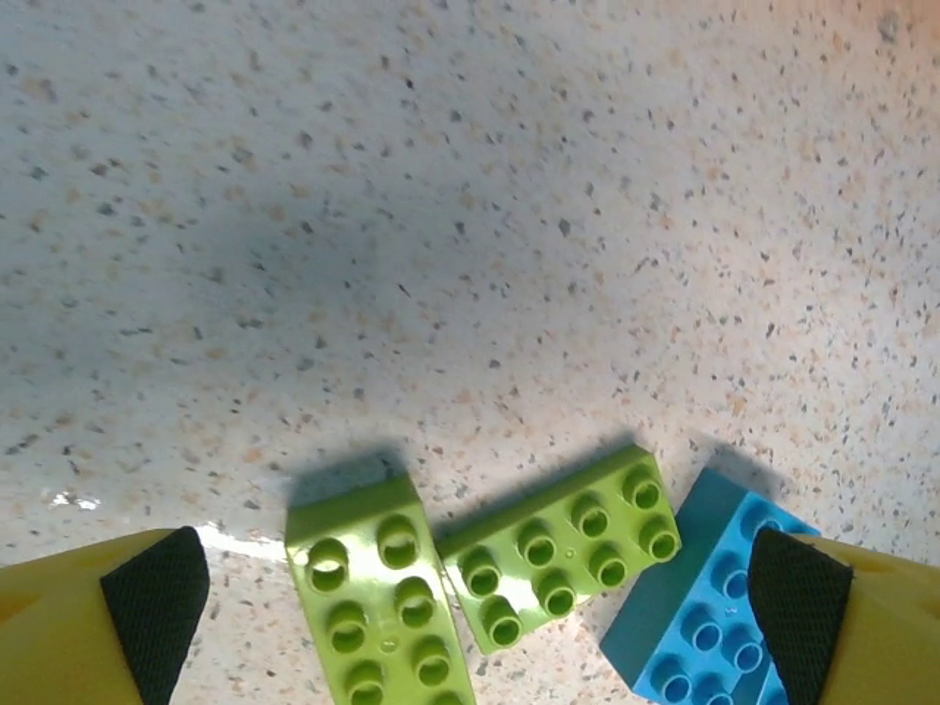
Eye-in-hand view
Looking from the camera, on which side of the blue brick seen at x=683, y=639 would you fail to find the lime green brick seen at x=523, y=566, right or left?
right
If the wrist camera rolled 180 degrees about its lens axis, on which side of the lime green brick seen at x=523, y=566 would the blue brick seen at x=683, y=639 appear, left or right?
left
